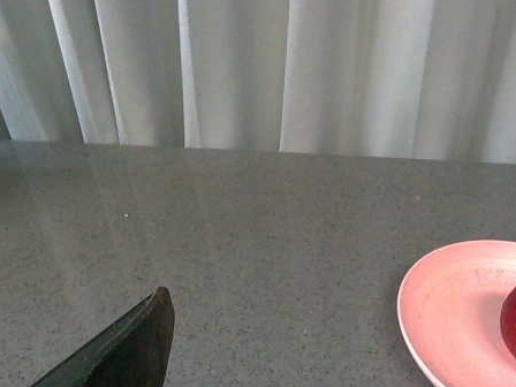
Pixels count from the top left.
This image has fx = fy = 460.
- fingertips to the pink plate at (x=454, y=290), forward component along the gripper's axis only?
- Approx. 278 millimetres.
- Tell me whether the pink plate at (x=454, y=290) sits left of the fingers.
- no
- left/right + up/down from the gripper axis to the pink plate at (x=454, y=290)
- Right 134 millimetres, then down 228 millimetres.
